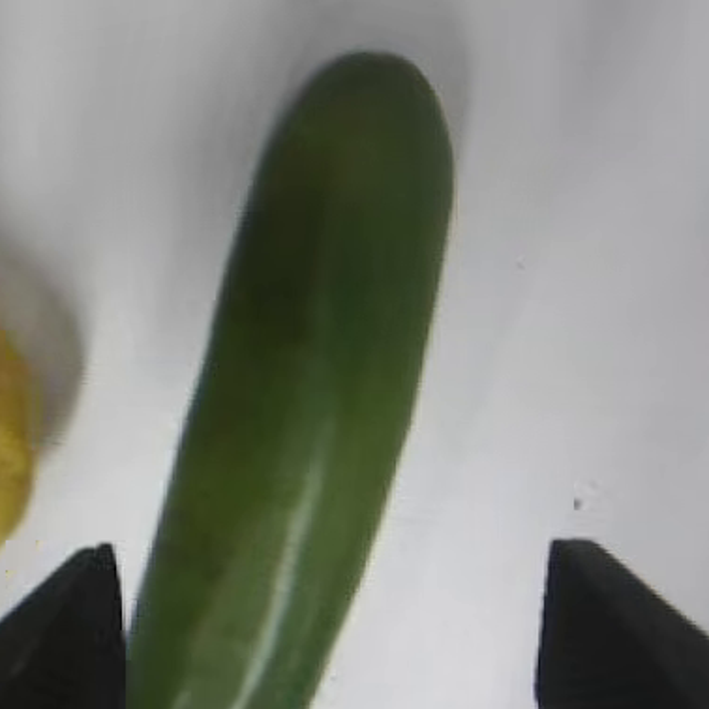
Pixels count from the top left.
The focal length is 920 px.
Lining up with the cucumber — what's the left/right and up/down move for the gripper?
Left 4 millimetres and up 4 millimetres.
